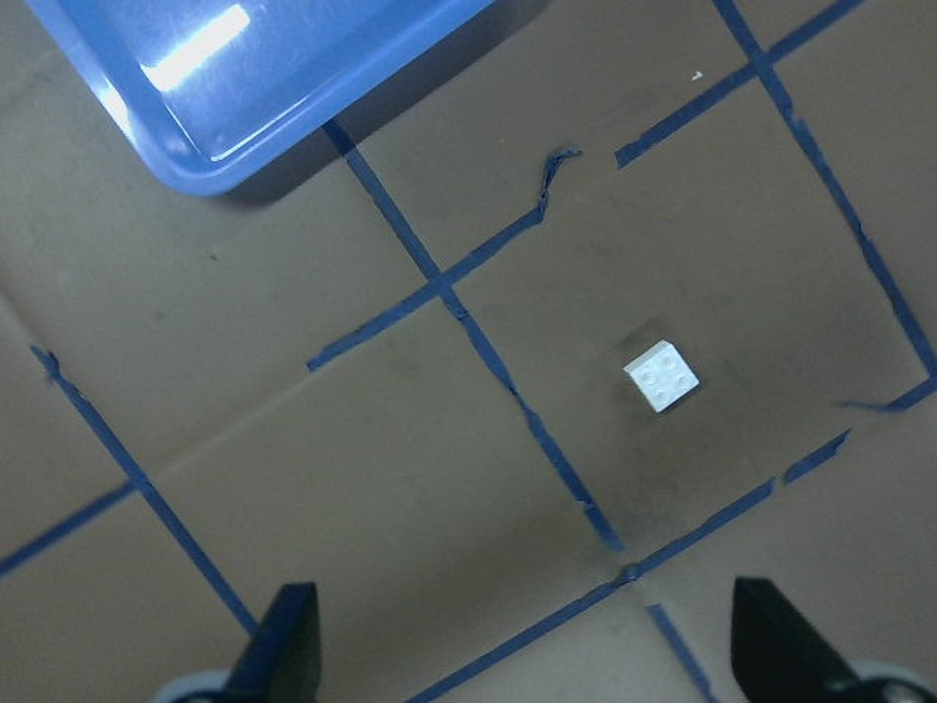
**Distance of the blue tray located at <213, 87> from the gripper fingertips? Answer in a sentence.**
The Euclidean distance from the gripper fingertips to the blue tray located at <213, 87> is 38.2 cm.

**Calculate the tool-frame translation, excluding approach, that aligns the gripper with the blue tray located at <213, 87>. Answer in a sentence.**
In the end effector's frame, pointing the fingers straight at the blue tray located at <213, 87> calls for a shift of 17.3 cm left and 19.7 cm up.

